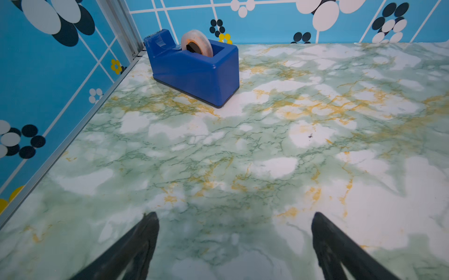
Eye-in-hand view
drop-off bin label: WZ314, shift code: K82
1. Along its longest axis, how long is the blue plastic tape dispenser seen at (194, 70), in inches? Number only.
6.9
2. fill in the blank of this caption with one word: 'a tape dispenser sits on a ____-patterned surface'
marble
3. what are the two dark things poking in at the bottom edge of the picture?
gripper fingers
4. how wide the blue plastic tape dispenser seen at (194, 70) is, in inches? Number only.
3.8
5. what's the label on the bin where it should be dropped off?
WZ314
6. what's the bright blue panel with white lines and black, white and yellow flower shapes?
a patterned wall or backdrop
